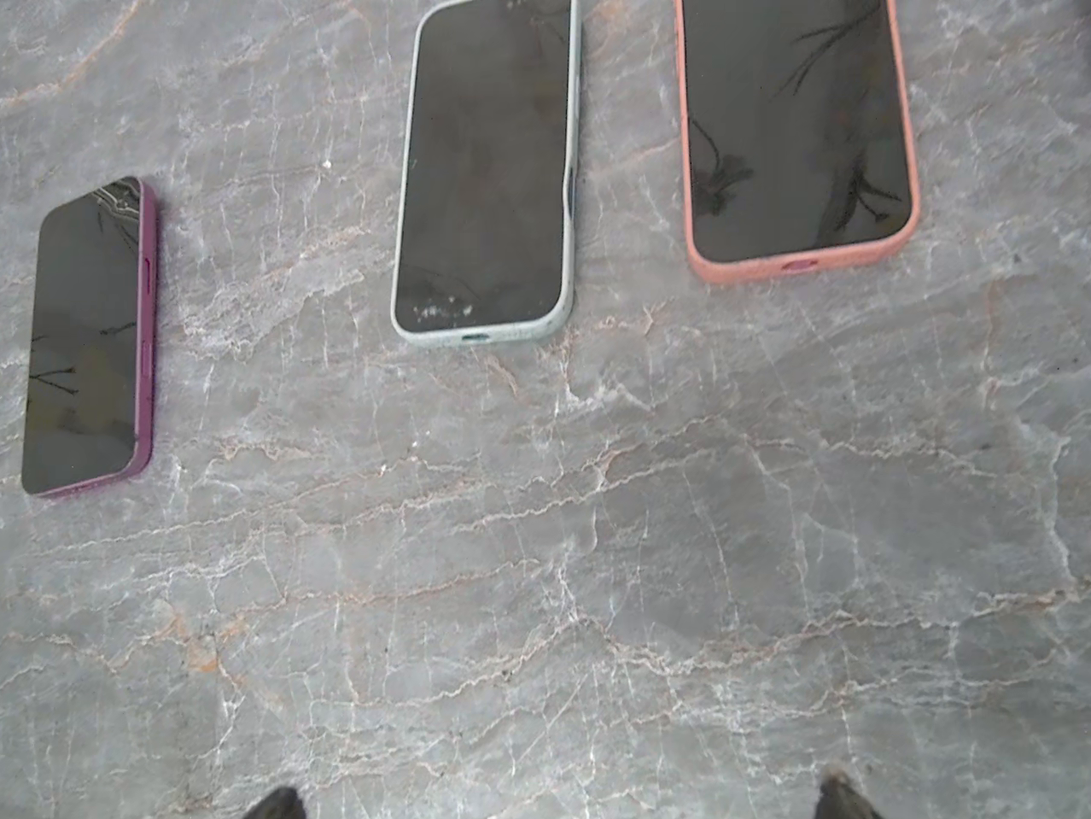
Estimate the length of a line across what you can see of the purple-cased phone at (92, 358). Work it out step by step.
Real size ≈ 14.7 cm
Opposite edges: (85, 488), (103, 187)
Size in pixels = √((103 - 85)² + (488 - 187)²) = 302 px
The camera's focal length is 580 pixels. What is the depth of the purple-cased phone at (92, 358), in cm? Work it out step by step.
Depth = focal length × real size / size in pixels = 580 × 14.7 / 302 = 28.2 cm
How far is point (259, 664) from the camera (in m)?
0.23
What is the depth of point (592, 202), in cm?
23.2
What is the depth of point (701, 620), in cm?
18.9
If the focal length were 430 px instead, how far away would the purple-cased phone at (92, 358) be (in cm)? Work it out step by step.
Depth = focal length × real size / size in pixels = 430 × 14.7 / 302 = 20.9 cm
